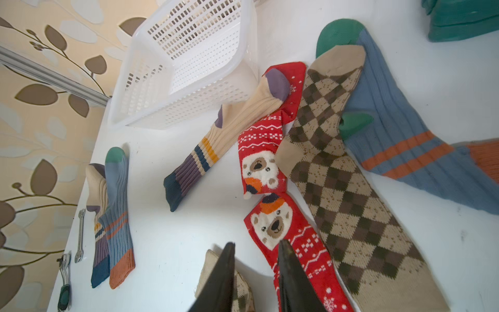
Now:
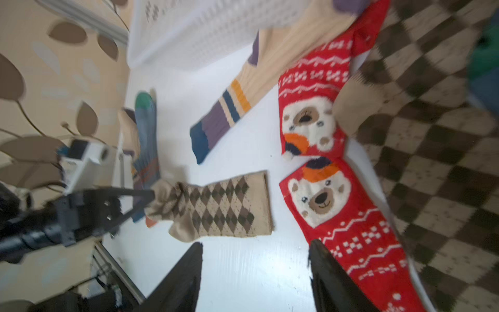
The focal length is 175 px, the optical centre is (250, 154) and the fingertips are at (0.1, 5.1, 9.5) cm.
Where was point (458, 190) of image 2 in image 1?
[349, 206]
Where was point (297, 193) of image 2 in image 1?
[258, 225]
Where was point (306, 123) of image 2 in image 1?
[258, 169]
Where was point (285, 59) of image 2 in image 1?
[242, 124]
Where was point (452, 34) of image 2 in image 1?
[329, 116]
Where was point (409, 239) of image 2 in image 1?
[329, 245]
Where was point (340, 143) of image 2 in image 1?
[283, 181]
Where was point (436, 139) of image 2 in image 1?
[332, 176]
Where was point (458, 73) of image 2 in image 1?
[336, 137]
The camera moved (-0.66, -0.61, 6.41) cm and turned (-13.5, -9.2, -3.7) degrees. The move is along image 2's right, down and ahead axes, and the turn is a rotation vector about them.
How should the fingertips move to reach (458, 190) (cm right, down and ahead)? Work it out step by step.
In image 1: (349, 206)
Lens distortion: small
With the camera's turn undone = (349, 206) rotated by (13.5, 9.2, 3.7) degrees = (381, 174)
Parallax in x = 381 - 458 = -77 px
Pixels from centre = 381 - 250 = 131 px
Depth = (focal length * move right - pixels from centre * move ahead) / parallax = (175 * (-0.66) - 131 * 6.41) / (-77) = (-115.5 - 839.71) / (-77) = -955.21 / (-77) = 12.4 cm
Right of the camera ~ 14.8 cm
Down from the camera ~ 2.4 cm
Offset = (right, down, depth) - fingertips = (14.8, 2.4, 12.4) - (0.1, 5.1, 9.5) = (14.7, -2.7, 2.9) cm
Would closing now pinch that exact spot? no
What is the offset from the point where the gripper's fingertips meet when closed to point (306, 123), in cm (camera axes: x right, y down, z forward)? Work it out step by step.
In image 1: (258, 169)
Lens distortion: small
With the camera's turn undone = (258, 169) rotated by (13.5, 9.2, 3.7) degrees = (287, 129)
Parallax in x = 287 - 306 = -19 px
Pixels from centre = 287 - 250 = 37 px
Depth = (focal length * move right - pixels from centre * move ahead) / parallax = (175 * (-0.66) - 37 * 6.41) / (-19) = (-115.5 - 237.17) / (-19) = -352.67 / (-19) = 18.6 cm
Right of the camera ~ 5.9 cm
Down from the camera ~ -3.0 cm
Offset = (right, down, depth) - fingertips = (5.9, -3.0, 18.6) - (0.1, 5.1, 9.5) = (5.8, -8.1, 9.1) cm
Would closing now pinch that exact spot? no
